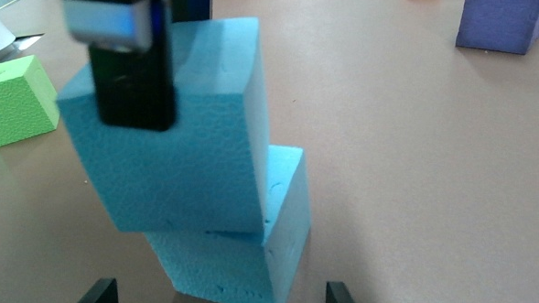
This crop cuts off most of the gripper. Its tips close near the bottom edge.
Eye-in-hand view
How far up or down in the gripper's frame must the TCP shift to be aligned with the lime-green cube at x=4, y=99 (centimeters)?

up 9.6

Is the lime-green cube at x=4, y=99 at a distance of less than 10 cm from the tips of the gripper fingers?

No

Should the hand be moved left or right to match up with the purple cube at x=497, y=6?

right

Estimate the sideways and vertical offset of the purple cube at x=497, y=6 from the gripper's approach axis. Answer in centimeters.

right 23.0 / up 17.6

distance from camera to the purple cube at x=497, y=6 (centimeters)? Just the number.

30.7

